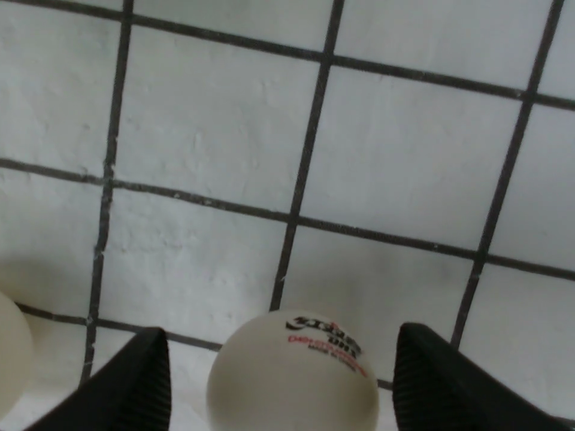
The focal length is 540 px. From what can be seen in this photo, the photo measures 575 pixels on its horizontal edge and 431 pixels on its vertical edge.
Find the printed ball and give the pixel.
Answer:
(292, 374)

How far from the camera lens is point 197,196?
0.138 m

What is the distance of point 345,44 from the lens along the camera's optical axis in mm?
130

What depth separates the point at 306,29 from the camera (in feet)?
0.423

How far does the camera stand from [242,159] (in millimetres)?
136

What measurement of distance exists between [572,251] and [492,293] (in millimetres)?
22

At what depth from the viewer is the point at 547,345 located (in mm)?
146

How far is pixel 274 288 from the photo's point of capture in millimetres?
143

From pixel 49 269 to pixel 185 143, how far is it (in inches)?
1.99

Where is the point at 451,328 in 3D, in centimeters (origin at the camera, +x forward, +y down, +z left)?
(14.5, 3.0, -4.3)

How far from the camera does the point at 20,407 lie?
0.151 meters

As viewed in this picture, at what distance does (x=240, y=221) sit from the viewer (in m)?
0.139

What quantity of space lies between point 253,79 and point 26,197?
6.6cm

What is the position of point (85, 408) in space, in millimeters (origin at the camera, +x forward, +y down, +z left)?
(81, 29, 31)

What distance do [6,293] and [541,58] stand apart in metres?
0.147
